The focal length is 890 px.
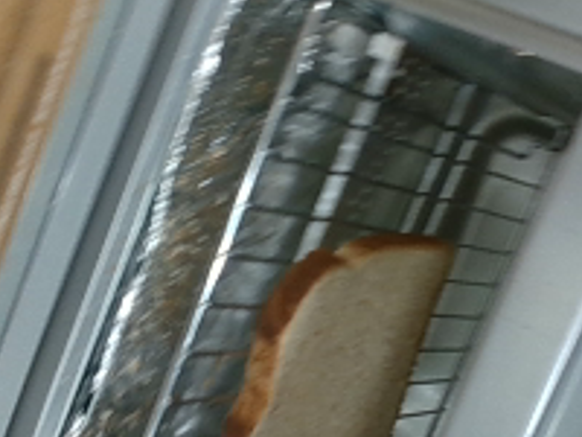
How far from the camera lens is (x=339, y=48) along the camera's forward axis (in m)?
0.393

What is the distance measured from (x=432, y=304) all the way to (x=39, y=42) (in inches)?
7.64

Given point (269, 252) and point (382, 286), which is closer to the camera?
point (382, 286)

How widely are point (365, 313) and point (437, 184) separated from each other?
150 mm

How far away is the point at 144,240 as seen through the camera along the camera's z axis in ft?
1.087

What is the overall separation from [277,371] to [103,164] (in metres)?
0.098

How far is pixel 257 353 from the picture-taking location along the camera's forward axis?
12.58 inches

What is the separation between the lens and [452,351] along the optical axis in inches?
18.42

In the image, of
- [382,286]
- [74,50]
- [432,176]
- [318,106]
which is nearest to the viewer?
[74,50]

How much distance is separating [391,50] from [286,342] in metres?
0.144

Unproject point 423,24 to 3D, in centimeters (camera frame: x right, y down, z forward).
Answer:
(4.2, -6.2, 28.4)

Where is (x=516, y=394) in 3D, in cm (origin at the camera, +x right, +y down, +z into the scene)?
(6.4, 5.0, 24.8)

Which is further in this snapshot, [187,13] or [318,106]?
[318,106]

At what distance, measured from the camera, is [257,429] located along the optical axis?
0.324 metres

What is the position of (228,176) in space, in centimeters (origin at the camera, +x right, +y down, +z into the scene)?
(-2.6, -1.8, 37.7)

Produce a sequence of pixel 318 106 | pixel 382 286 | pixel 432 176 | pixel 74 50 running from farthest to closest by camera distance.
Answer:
pixel 432 176 > pixel 318 106 > pixel 382 286 > pixel 74 50

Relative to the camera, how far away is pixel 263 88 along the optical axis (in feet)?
1.219

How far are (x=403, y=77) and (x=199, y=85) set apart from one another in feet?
0.367

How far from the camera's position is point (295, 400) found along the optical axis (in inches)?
13.24

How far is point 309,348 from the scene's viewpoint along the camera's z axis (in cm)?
32.9

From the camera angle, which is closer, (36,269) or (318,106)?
(36,269)

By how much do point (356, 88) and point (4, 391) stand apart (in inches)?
7.72

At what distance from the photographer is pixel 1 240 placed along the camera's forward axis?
0.318 meters
